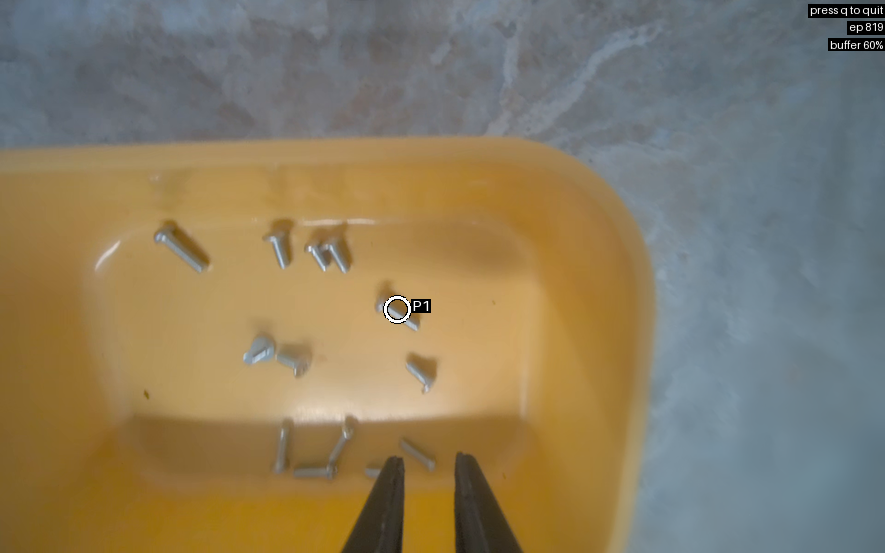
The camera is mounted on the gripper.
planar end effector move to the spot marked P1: left: 18 millimeters, then up: 10 millimeters
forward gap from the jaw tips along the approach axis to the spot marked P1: 75 millimeters
